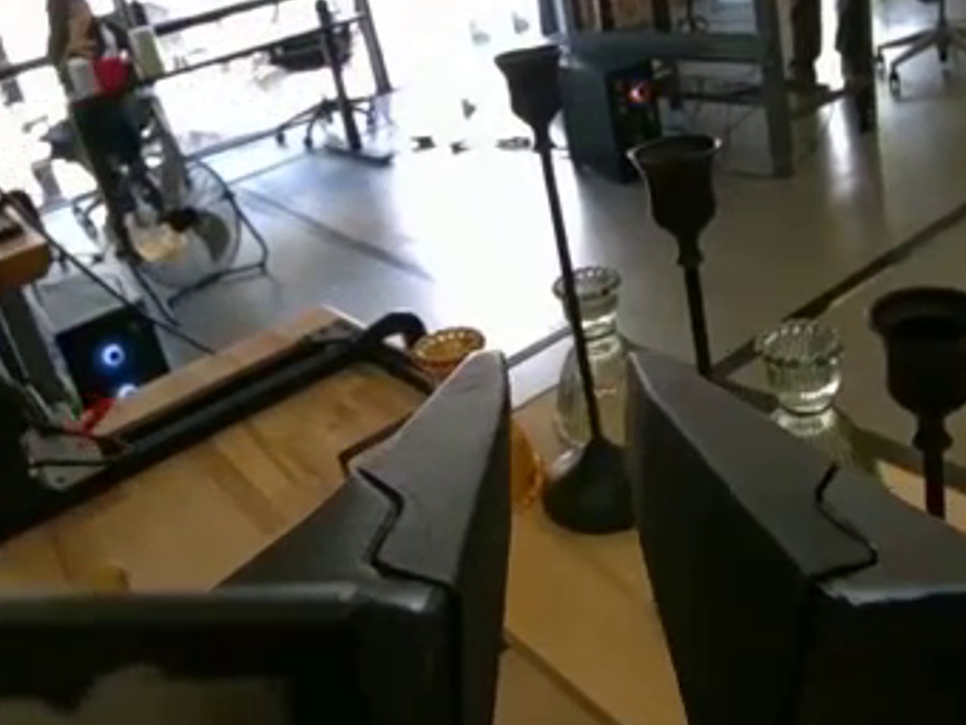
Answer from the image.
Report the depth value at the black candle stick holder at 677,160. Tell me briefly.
About 32.3 cm.

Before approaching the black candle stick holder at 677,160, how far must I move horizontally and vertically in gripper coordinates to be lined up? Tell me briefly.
Shift 5.2 cm right and 3.2 cm down.

